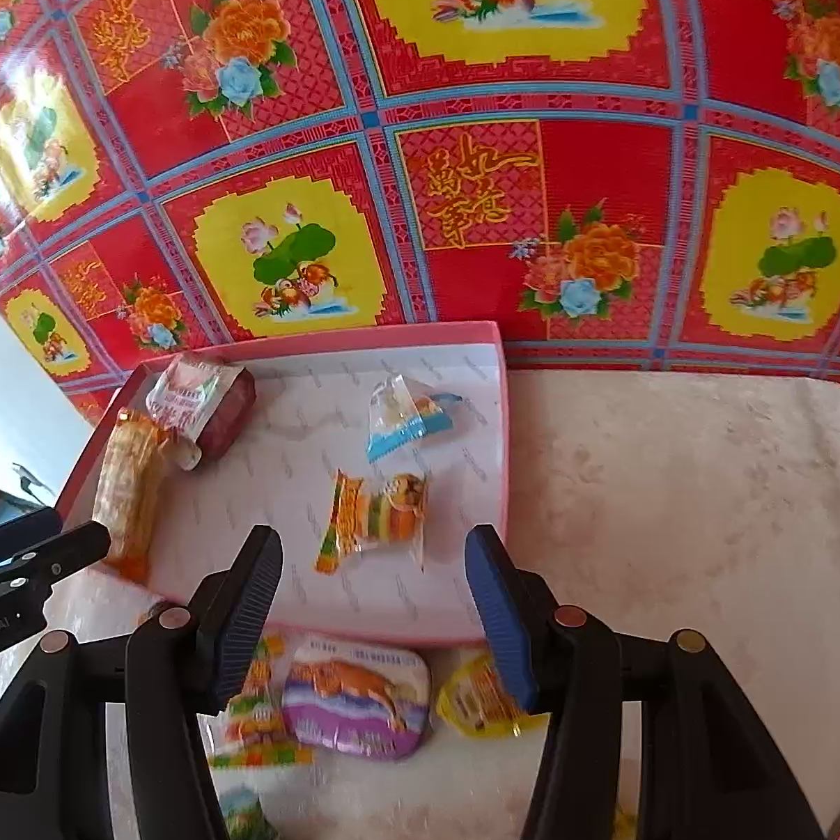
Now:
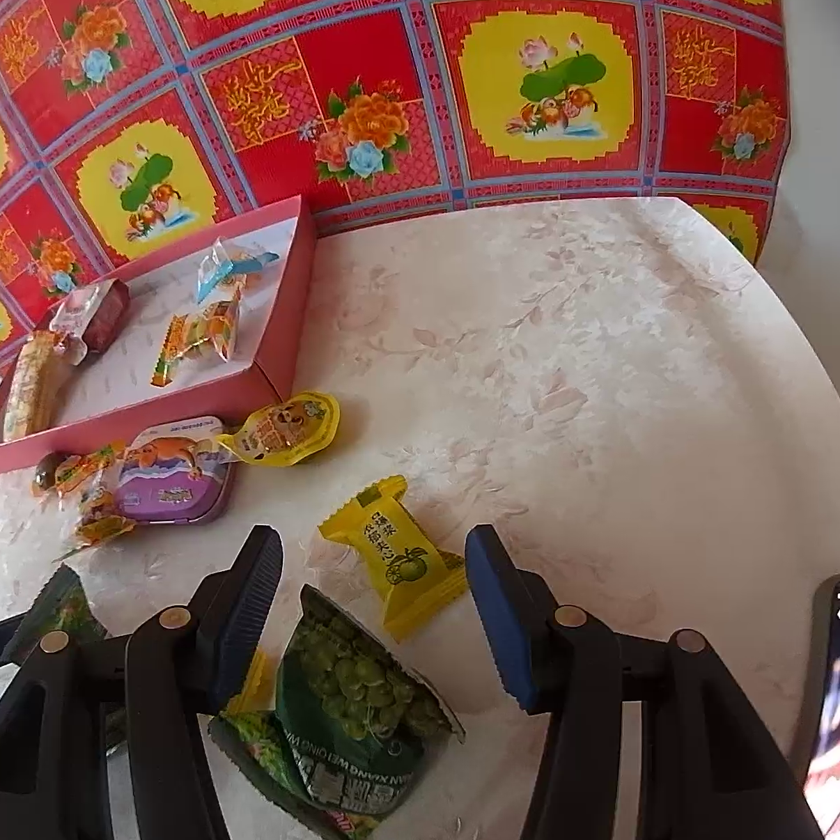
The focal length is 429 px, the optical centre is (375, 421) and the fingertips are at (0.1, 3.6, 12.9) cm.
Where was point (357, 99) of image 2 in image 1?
[593, 227]
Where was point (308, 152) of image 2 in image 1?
[517, 273]
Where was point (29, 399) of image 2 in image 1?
[127, 510]
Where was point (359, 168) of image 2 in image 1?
[569, 306]
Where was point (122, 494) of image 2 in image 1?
[293, 716]
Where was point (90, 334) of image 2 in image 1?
[206, 435]
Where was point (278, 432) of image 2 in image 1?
[501, 700]
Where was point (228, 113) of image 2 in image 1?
[427, 199]
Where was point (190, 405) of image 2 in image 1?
[382, 630]
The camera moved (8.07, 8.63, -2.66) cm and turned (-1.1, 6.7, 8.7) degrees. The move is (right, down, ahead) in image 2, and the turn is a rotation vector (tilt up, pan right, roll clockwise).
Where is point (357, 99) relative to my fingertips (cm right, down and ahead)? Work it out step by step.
Same point in image 1: (593, 227)
Lens distortion: too large to triangulate
Estimated depth ≈ 20.8 cm
Right of the camera ≈ -1.1 cm
Down from the camera ≈ -19.7 cm
From the fingertips = (right, down, depth) − fingertips = (-1.1, -19.7, 20.8) − (0.1, 3.6, 12.9) = (-1.2, -23.3, 7.9) cm
Would the fingertips close on that exact spot? no
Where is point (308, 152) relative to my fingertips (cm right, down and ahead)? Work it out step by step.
Same point in image 1: (517, 273)
Lens distortion: too large to triangulate
Estimated depth ≈ 23.7 cm
Right of the camera ≈ -4.4 cm
Down from the camera ≈ -17.6 cm
From the fingertips = (right, down, depth) − fingertips = (-4.4, -17.6, 23.7) − (0.1, 3.6, 12.9) = (-4.5, -21.2, 10.8) cm
Would the fingertips close on that exact spot? no
